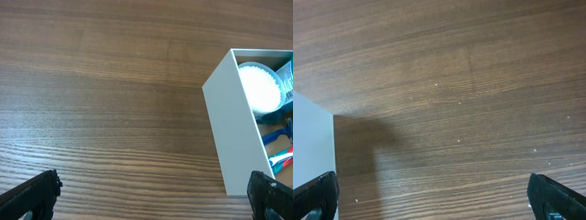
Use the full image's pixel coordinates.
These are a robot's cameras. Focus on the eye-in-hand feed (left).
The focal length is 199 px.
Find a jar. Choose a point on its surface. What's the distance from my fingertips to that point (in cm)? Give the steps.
Where the fingertips would meet: pixel (152, 181), depth ~ 9.5 cm
Jar: pixel (259, 88), depth ~ 27.9 cm
Forward = object depth - fingertip depth = 27.9 - 9.5 = 18.4 cm
Right of the fingertips ~ 14.9 cm
Down from the fingertips ~ -6.4 cm
Straight-line distance = sqrt(forward**2 + right**2 + down**2) = sqrt(18.4**2 + 14.9**2 + (-6.4)**2) = 24.5 cm
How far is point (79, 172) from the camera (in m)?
0.269
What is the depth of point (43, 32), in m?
0.351
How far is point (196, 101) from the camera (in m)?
0.344
